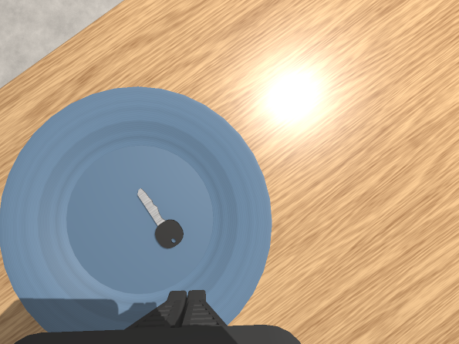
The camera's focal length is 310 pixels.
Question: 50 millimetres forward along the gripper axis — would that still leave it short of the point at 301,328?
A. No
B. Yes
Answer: B

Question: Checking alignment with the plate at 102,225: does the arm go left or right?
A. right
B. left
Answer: B

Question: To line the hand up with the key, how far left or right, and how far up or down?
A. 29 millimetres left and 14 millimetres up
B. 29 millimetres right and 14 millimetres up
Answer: A

